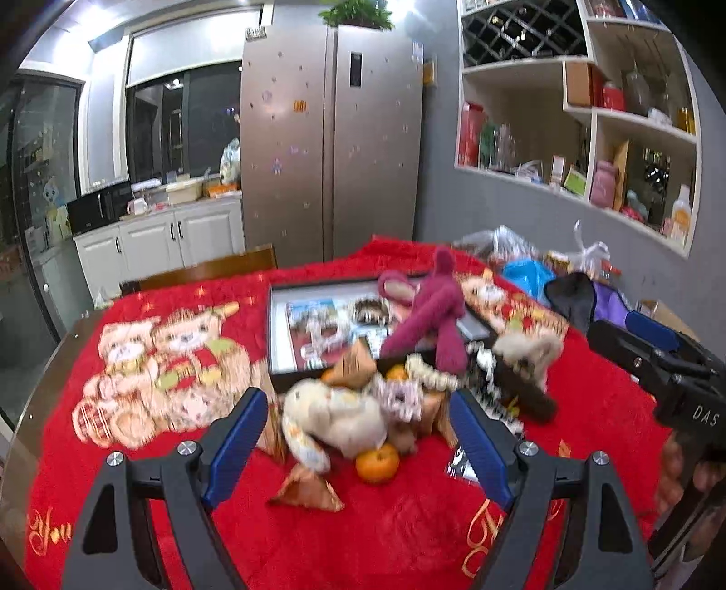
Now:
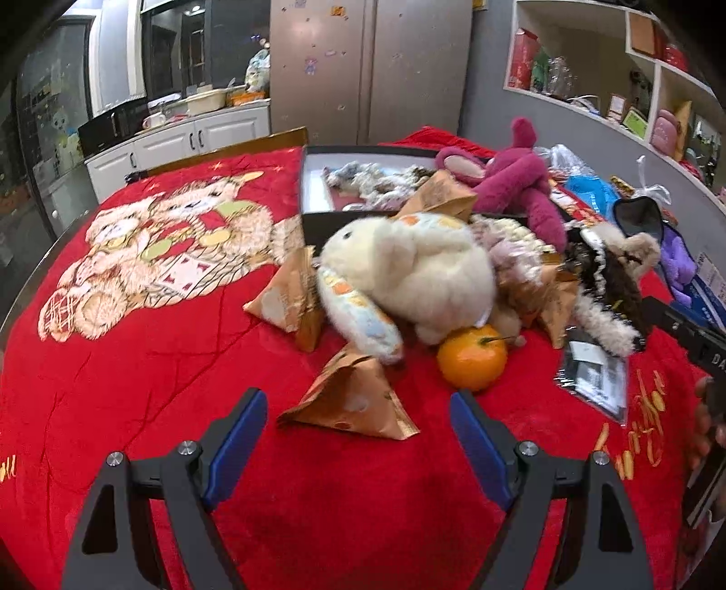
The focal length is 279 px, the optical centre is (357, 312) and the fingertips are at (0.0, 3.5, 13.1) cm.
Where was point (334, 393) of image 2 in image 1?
[293, 489]
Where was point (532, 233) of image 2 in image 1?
[432, 366]
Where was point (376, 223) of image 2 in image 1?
[312, 392]
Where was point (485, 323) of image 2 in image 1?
[383, 444]
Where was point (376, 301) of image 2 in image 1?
[316, 438]
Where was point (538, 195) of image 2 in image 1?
[448, 324]
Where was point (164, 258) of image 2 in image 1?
[176, 390]
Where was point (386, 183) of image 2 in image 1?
[332, 325]
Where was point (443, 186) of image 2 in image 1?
[356, 358]
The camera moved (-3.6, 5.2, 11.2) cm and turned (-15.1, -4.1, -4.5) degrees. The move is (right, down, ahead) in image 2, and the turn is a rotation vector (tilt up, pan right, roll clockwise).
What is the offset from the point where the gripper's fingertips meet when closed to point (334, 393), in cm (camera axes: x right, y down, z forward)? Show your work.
Same point in image 1: (293, 489)
Lens distortion: too large to triangulate
Estimated depth ≈ 11.1 cm
Right of the camera = (x - centre x) * depth / focal length = (334 - 357) * 11.1 / 279 = -0.9 cm
Down from the camera = (y - centre y) * depth / focal length = (393 - 312) * 11.1 / 279 = 3.2 cm
From the fingertips = (right, down, depth) - fingertips = (-0.9, 3.2, 11.1) - (0.0, 3.5, 13.1) = (-0.9, -0.3, -2.0) cm
Is that point where the fingertips would close? yes
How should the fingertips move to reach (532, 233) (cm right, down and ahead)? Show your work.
Same point in image 1: (432, 366)
Lens distortion: too large to triangulate
Estimated depth ≈ 19.7 cm
Right of the camera ≈ 15.0 cm
Down from the camera ≈ -6.8 cm
From the fingertips = (right, down, depth) - fingertips = (15.0, -6.8, 19.7) - (0.0, 3.5, 13.1) = (15.0, -10.3, 6.6) cm
Is that point where the fingertips would close? no
